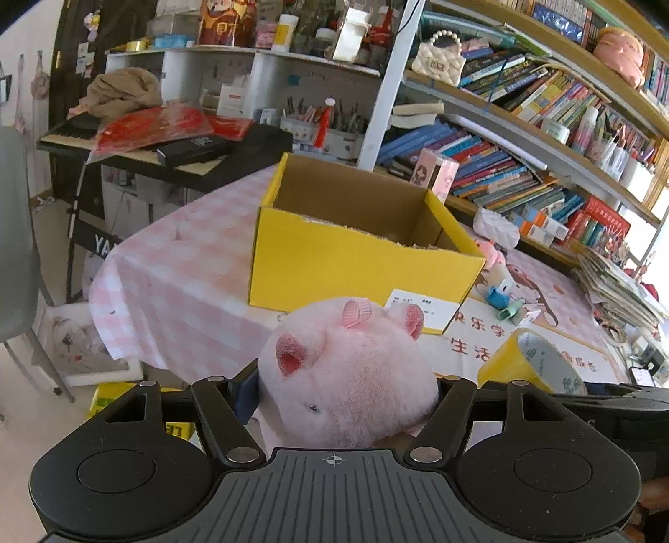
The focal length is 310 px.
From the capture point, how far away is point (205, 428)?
0.226 ft

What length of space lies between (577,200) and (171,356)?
109.4 centimetres

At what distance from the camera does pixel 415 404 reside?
0.092m

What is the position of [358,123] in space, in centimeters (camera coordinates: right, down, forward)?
(7.2, -53.2, 90.9)

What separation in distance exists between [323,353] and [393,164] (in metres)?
0.801

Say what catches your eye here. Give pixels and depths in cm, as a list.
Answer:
- pink plush pig (347,376): 9.3 cm
- open yellow cardboard box (360,259): 30.6 cm
- tape roll (527,364): 17.0 cm

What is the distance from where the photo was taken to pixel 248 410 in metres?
0.103

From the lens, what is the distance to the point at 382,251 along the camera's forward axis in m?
0.298

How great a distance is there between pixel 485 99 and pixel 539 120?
168 mm

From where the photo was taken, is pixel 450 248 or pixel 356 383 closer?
pixel 356 383

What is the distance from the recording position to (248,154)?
66.7cm

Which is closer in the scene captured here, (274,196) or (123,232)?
(274,196)

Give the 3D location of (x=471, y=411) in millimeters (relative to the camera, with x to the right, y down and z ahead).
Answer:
(43, 39, 88)

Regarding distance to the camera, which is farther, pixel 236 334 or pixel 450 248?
pixel 450 248

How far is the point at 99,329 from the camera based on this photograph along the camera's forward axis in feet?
1.311

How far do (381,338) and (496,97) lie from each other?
0.867 m

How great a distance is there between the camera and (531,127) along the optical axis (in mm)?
606

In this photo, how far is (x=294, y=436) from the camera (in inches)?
3.75
